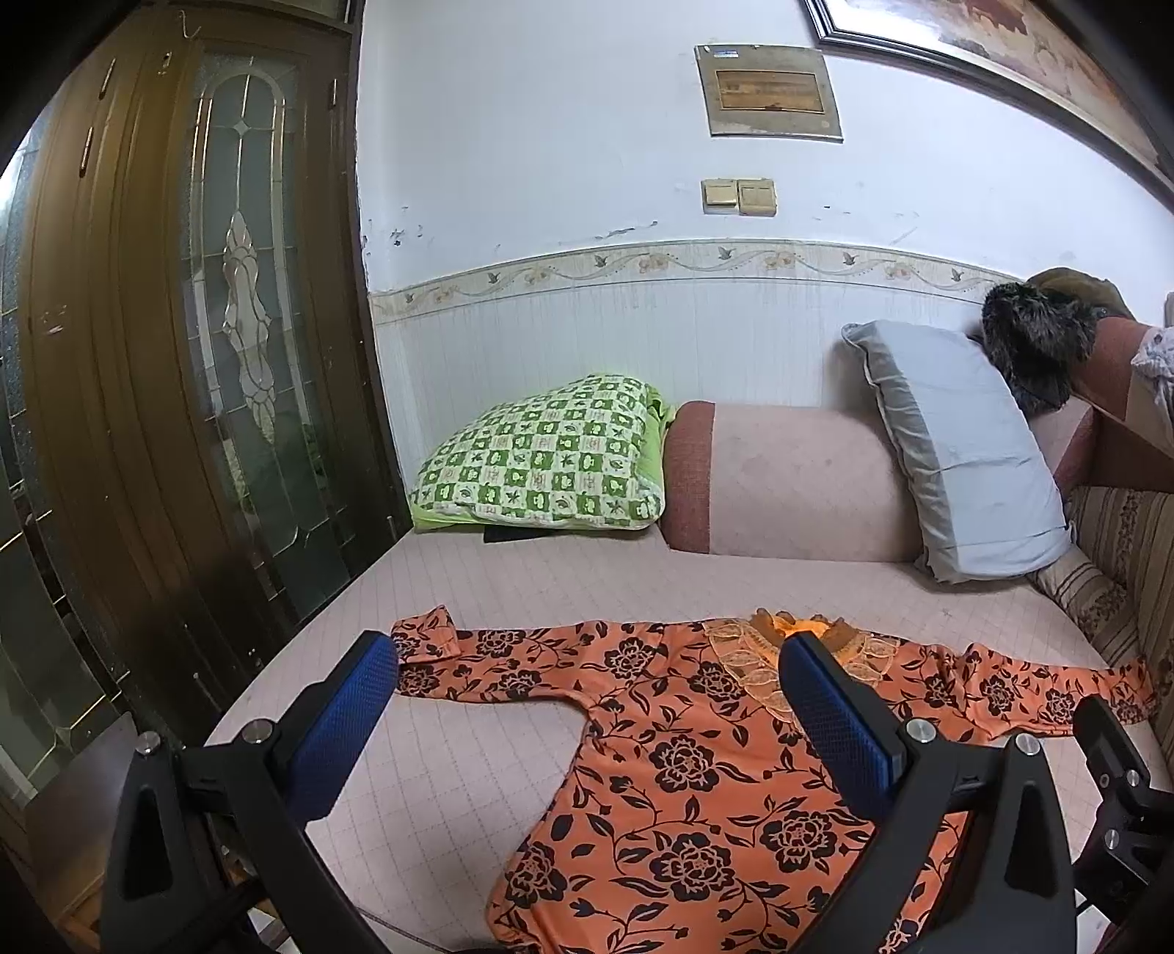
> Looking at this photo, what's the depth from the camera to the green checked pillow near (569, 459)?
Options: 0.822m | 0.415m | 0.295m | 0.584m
0.822m
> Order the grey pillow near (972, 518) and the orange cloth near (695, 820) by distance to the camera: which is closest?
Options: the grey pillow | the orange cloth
the orange cloth
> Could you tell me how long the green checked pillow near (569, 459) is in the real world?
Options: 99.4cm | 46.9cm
46.9cm
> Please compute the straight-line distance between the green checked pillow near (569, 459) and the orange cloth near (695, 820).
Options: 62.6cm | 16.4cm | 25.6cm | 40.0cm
62.6cm
